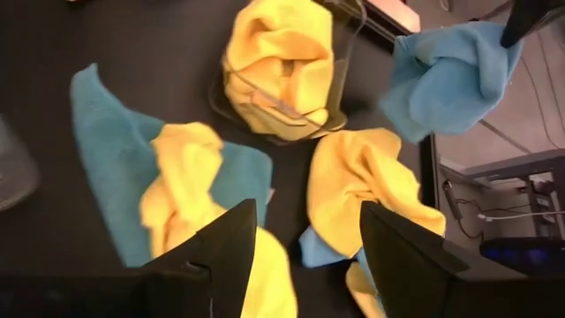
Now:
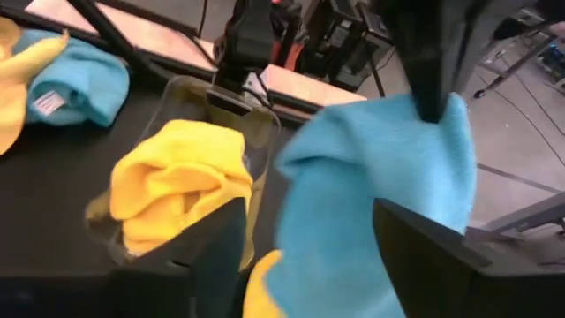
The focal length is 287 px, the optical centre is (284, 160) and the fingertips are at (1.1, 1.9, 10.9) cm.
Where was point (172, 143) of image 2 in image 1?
[285, 7]
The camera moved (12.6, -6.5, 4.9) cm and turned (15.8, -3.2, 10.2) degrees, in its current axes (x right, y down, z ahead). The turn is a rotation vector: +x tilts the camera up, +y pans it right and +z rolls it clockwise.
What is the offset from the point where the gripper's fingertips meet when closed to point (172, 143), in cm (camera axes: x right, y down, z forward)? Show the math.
In image 1: (285, 7)
Lens distortion: small
With the camera's turn undone = (285, 7) rotated by (-15.8, 3.2, -10.2) degrees = (282, 98)
Parallax in x = 282 - 172 = 110 px
Pixels from centre = 282 - 284 = -2 px
Depth = (focal length * move right - pixels from centre * move ahead) / parallax = (287 * 12.6 - (-2) * 4.9) / 110 = (3616.2 - (-9.8)) / 110 = 3626 / 110 = 33.0 cm
Right of the camera = (x - centre x) * depth / focal length = (172 - 284) * 33.0 / 287 = -12.9 cm
Down from the camera = (y - centre y) * depth / focal length = (143 - 160) * 33.0 / 287 = -2.0 cm
Offset = (right, down, depth) - fingertips = (-12.9, -2.0, 33.0) - (1.1, 1.9, 10.9) = (-14.0, -3.9, 22.1) cm
Would the fingertips close on that exact spot? no
